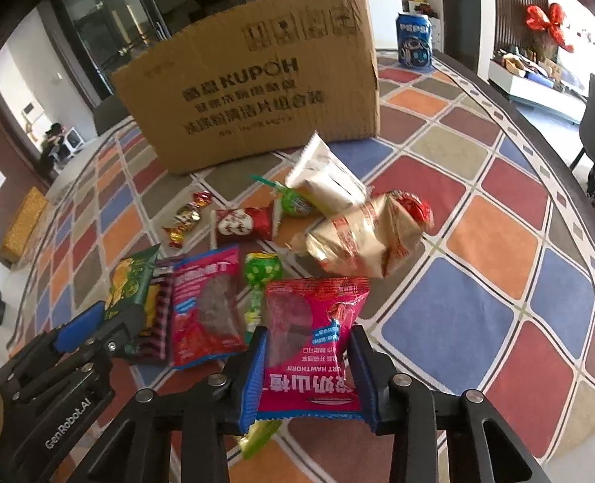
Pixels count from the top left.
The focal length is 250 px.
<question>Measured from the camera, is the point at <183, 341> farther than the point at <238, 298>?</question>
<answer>nope</answer>
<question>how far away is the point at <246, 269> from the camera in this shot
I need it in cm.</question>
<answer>Depth: 14.9 centimeters.</answer>
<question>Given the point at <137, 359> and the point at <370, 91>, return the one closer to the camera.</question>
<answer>The point at <137, 359> is in front.</answer>
